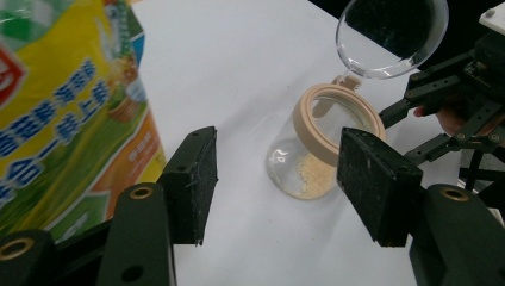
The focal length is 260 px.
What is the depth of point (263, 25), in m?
0.418
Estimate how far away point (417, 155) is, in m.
0.217
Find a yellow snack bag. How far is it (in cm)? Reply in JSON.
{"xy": [81, 149], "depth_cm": 9.5}
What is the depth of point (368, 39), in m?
0.219
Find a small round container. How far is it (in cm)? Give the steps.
Pixel: (331, 109)
Opposite edges: (275, 183), (362, 98)
Size in pixels = sqrt((362 - 275)**2 + (183 - 98)**2) = 122 px
Actual size ~ 11.9 cm
Depth = focal length * actual size / size in pixels = 260 * 11.9 / 122 = 25.4 cm
